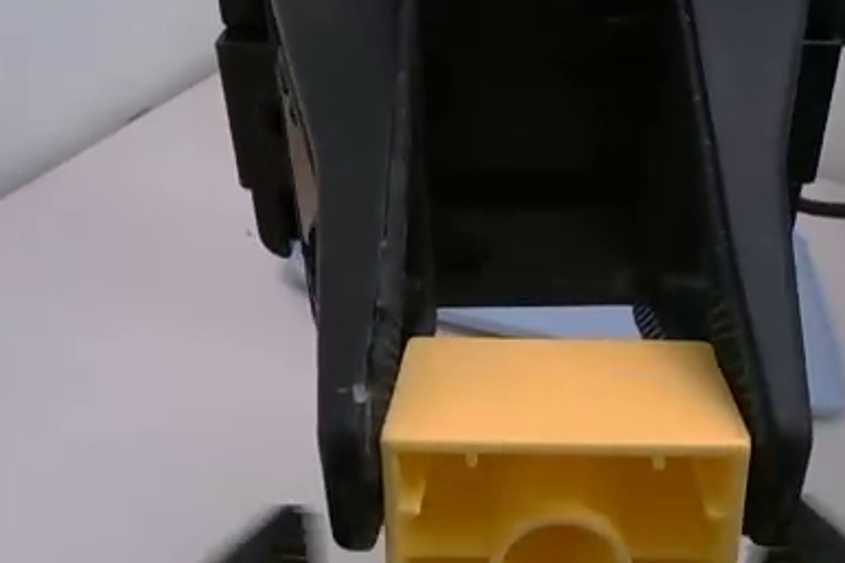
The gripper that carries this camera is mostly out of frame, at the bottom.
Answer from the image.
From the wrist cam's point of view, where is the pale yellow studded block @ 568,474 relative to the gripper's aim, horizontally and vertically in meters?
0.002 meters to the right; 0.019 meters up
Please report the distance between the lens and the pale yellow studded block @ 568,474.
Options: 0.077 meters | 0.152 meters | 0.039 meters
0.077 meters
